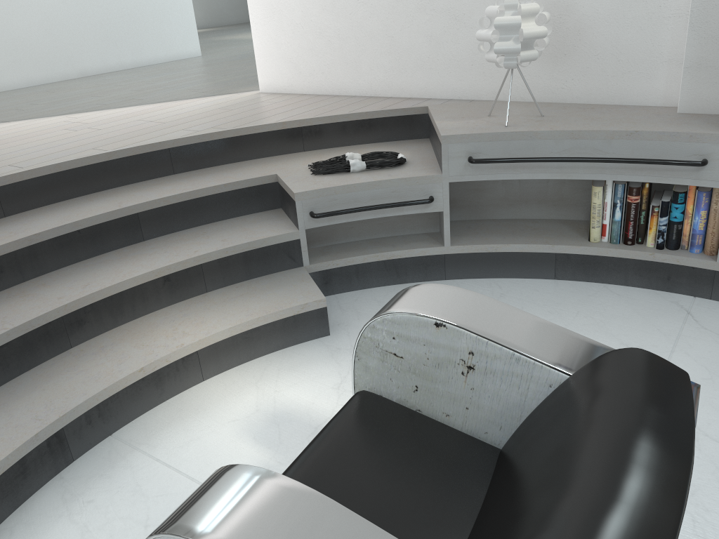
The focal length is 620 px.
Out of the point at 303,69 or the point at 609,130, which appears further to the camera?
the point at 303,69

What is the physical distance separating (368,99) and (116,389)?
2248 mm

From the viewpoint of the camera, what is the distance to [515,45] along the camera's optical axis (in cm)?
259

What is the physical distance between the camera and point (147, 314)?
98.1 inches

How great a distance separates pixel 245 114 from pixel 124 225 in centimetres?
113

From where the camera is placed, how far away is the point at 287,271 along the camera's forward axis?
9.06 ft

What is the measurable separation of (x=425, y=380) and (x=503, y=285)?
153 cm

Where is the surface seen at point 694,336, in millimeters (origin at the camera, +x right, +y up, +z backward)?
(1262, -323, -2347)

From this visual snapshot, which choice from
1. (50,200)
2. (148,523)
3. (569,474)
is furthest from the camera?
(50,200)

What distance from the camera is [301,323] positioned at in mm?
2497

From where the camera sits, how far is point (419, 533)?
1.13 meters

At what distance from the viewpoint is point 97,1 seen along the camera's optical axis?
20.1 feet

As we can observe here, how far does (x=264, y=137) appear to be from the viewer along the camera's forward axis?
3.24 meters

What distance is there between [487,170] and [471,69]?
33.6 inches

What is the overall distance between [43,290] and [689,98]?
2.75 metres

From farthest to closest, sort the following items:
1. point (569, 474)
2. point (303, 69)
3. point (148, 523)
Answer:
point (303, 69) > point (148, 523) > point (569, 474)

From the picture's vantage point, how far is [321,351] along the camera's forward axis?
8.08ft

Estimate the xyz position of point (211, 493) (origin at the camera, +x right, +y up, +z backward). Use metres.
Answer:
(-0.22, -0.36, -0.92)

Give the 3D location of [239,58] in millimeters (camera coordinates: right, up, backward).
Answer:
(-1264, 2030, -6570)

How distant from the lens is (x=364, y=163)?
2.88 meters

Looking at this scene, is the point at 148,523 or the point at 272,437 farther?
the point at 272,437

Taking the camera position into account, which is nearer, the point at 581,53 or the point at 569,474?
the point at 569,474

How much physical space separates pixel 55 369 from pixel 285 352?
82cm
